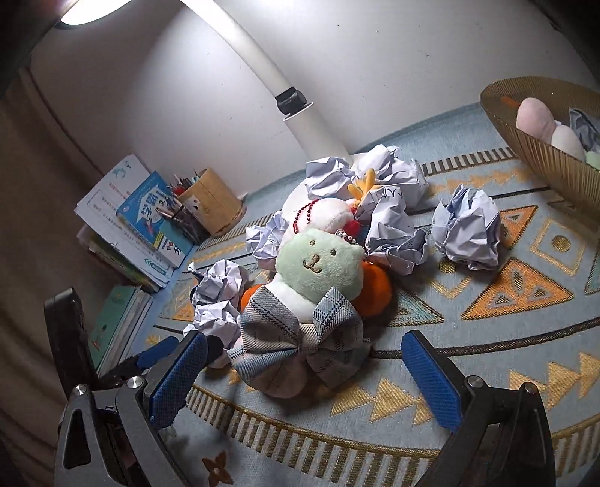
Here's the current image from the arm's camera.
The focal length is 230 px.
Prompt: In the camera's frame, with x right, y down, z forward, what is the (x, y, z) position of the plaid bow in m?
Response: (0.016, 0.042, 0.114)

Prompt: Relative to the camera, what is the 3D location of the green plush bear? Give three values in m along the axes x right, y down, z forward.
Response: (0.008, -0.002, 0.123)

